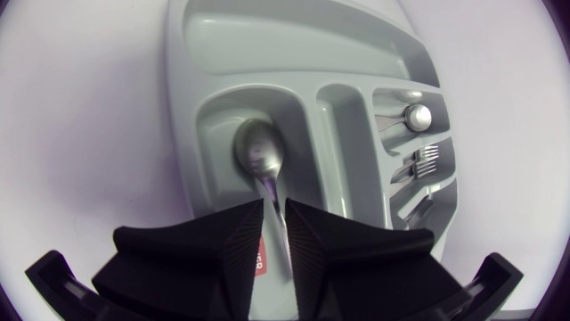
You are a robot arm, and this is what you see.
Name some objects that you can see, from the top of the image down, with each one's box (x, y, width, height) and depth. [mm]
gray cutlery tray: [167, 0, 290, 319]; 154 mm
metal fork: [391, 145, 48, 38]; 241 mm
metal fork: [390, 159, 46, 38]; 234 mm

